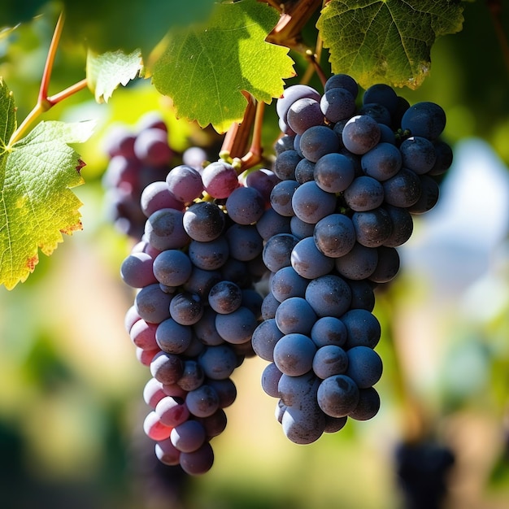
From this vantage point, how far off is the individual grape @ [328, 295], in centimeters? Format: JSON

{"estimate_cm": 36.1}

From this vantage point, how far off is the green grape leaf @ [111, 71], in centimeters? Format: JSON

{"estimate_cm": 42.1}

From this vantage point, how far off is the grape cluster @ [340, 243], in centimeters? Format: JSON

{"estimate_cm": 35.8}

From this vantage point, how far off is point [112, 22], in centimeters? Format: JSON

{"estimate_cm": 33.3}

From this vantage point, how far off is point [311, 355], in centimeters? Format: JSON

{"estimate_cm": 35.5}

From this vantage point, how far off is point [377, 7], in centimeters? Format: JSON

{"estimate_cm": 39.9}

